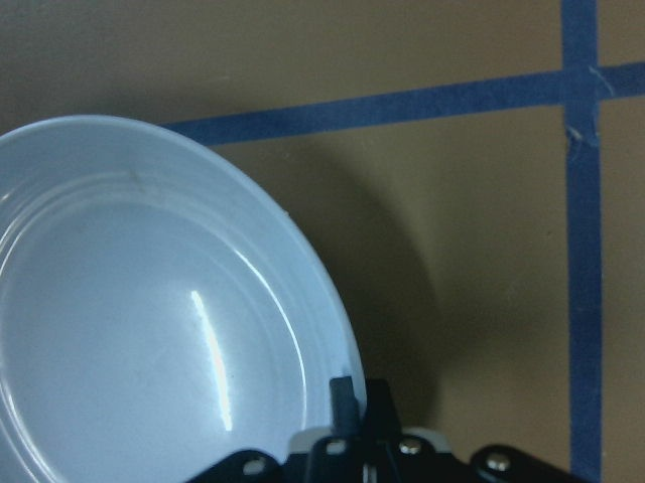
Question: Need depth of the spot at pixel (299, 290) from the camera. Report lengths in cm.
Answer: 16.1 cm

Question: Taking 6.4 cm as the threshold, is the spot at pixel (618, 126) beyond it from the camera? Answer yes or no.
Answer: Yes

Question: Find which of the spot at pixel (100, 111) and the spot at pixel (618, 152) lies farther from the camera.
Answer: The spot at pixel (100, 111)

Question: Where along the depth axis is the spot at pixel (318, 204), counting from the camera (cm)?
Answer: 16.7 cm

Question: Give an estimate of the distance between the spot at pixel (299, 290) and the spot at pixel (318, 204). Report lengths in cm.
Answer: 3.1 cm

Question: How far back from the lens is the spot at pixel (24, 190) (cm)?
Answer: 18.6 cm

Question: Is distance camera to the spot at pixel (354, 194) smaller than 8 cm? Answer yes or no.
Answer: No

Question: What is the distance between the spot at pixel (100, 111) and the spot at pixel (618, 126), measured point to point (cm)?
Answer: 18.2 cm

